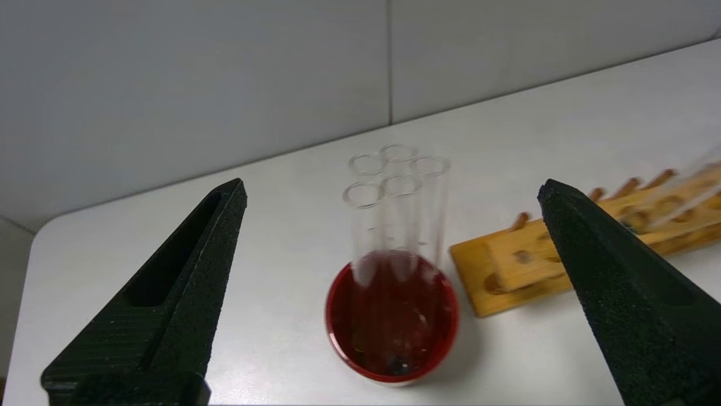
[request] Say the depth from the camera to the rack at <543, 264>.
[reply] About 240 millimeters.
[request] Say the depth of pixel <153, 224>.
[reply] About 381 millimeters.
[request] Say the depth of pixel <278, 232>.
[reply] About 364 millimeters.
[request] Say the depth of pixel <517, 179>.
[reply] About 369 millimeters.
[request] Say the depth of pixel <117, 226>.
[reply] About 383 millimeters.
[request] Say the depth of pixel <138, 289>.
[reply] About 79 millimeters.
